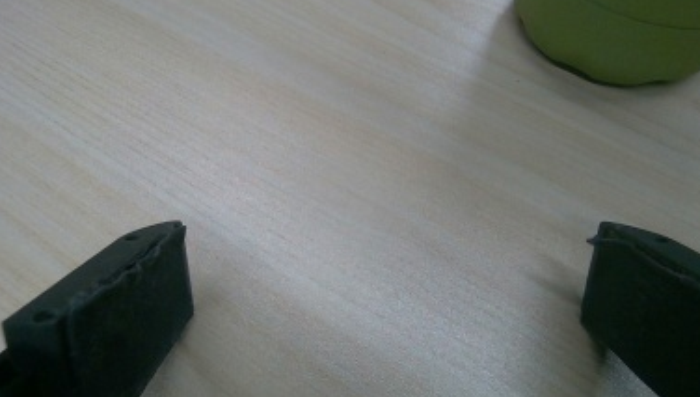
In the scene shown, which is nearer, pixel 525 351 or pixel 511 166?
pixel 525 351

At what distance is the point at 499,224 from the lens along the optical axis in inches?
4.30

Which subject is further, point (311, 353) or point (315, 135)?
point (315, 135)

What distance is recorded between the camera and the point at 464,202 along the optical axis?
0.11 m

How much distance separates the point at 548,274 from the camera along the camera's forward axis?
103mm

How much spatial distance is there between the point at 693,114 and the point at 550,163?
5.2 centimetres

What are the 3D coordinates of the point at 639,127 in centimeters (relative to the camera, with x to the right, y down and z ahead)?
(8.9, -2.2, 12.4)

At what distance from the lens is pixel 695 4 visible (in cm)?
9.9

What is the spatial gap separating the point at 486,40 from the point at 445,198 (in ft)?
0.21

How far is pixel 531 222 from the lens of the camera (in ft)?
0.36

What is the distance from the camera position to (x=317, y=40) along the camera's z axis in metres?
0.14

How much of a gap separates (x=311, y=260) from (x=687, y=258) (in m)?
0.08

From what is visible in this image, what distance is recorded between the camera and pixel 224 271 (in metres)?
0.10

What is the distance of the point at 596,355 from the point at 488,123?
0.225 ft

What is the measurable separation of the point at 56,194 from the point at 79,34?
0.06 m

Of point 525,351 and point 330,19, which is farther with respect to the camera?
point 330,19

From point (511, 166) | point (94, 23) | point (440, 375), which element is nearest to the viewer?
point (440, 375)

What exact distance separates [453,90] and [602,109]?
47 mm

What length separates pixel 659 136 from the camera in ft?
0.40

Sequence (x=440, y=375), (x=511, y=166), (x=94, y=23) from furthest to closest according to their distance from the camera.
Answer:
1. (x=94, y=23)
2. (x=511, y=166)
3. (x=440, y=375)

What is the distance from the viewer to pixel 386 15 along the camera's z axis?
0.476 ft

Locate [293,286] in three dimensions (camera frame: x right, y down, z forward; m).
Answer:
(-0.014, 0.022, 0.101)

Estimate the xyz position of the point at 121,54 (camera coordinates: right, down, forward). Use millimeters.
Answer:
(-76, -48, 135)
